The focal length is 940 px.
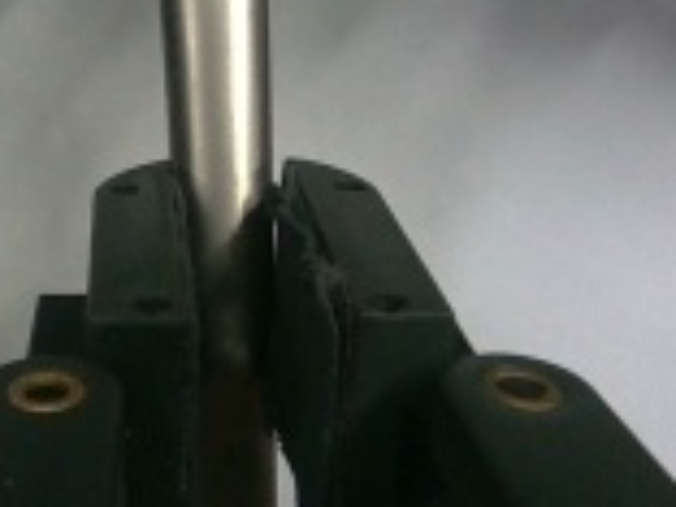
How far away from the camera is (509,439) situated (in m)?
0.068

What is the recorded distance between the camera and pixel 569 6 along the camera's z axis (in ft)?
0.685

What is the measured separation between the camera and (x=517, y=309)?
0.179 m

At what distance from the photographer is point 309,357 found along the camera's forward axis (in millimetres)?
81

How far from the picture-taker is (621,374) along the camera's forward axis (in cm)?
17.8

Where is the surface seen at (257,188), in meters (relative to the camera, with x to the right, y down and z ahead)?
(-0.008, -0.007, 0.096)

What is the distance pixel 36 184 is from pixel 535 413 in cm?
12.2

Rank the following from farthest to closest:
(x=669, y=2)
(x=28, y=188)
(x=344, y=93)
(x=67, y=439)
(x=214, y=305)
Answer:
(x=669, y=2) → (x=344, y=93) → (x=28, y=188) → (x=214, y=305) → (x=67, y=439)

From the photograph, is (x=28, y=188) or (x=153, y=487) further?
(x=28, y=188)

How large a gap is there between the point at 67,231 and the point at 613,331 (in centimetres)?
9.9

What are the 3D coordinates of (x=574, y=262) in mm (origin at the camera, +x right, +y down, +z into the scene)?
(42, 1, 185)

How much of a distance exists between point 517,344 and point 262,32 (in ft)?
0.311

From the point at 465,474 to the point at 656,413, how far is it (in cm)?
11.8

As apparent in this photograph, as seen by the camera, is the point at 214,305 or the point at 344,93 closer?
the point at 214,305

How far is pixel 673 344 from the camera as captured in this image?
0.600 feet

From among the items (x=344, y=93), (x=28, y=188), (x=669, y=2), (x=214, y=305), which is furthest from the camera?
(x=669, y=2)

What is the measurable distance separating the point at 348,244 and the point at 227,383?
19 millimetres

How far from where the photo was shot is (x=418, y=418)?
7.6 centimetres

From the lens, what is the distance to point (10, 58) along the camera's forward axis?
178 millimetres

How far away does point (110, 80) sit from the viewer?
0.180m

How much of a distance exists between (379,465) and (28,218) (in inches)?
4.28

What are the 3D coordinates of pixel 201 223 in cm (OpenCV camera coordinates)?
(-1.4, -0.3, 9.5)
